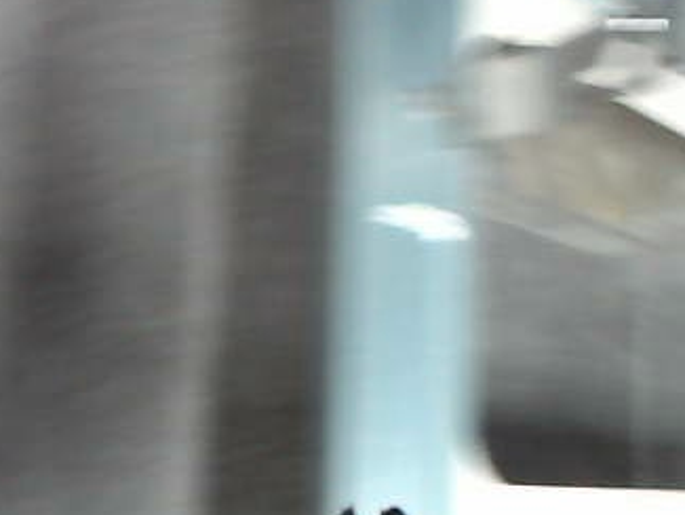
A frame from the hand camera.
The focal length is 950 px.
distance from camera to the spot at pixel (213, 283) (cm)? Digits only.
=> 18.7
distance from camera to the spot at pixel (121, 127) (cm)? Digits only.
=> 17.6
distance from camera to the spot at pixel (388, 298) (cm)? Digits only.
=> 16.5
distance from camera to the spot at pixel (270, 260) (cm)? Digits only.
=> 19.7
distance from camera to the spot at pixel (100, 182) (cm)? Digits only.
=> 17.2
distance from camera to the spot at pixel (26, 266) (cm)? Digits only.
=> 16.1
